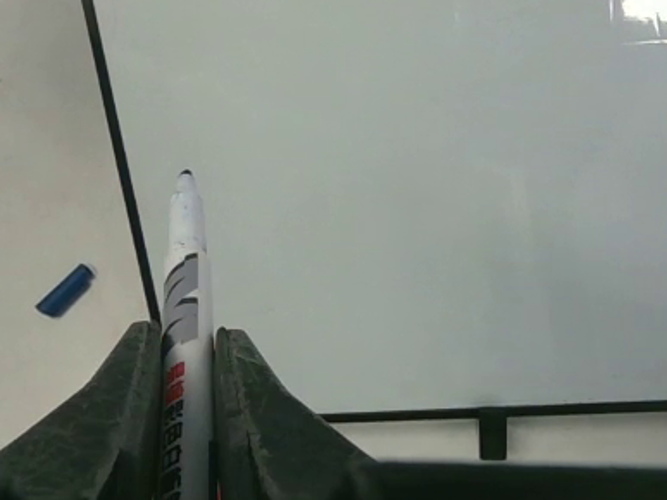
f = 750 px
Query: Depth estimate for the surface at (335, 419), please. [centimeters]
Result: Around 40 cm
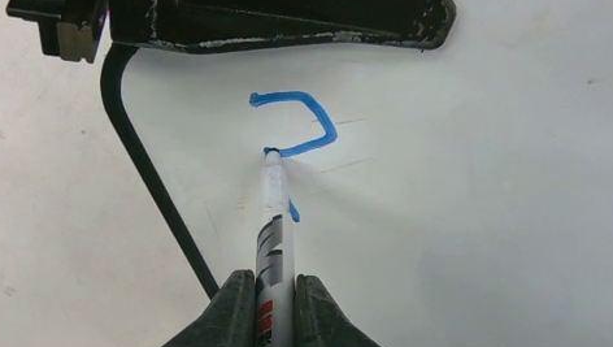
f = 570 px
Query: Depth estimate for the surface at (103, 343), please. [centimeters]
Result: Around 39 cm
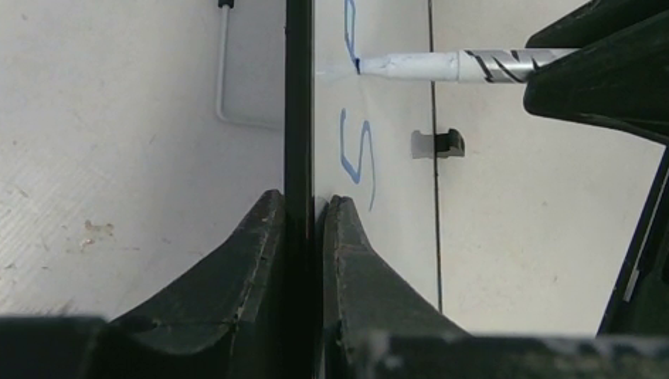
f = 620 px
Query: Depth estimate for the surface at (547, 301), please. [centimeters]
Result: Around 47 cm
